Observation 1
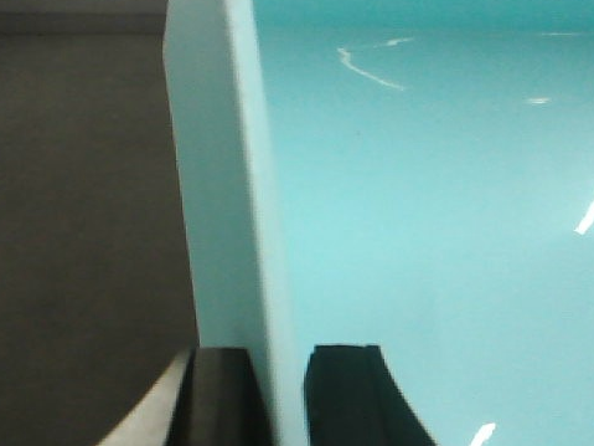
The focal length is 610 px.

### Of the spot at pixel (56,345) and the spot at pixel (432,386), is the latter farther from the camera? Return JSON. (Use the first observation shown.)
{"estimate": false}

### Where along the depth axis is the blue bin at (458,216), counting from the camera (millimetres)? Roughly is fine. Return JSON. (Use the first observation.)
{"estimate_mm": 227}

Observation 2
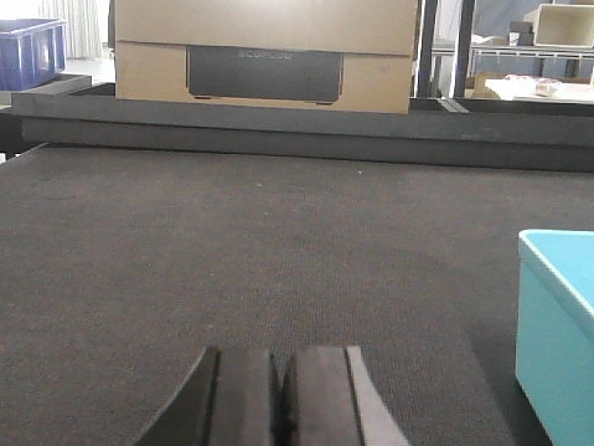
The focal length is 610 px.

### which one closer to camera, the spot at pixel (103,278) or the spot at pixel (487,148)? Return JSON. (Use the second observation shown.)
{"estimate": "spot at pixel (103,278)"}

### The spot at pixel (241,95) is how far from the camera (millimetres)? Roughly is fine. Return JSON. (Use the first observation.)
{"estimate_mm": 109}

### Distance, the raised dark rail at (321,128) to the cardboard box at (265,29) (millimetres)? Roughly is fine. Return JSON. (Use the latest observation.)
{"estimate_mm": 173}

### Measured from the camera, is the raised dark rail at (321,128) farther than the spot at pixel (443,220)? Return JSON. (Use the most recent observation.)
{"estimate": true}

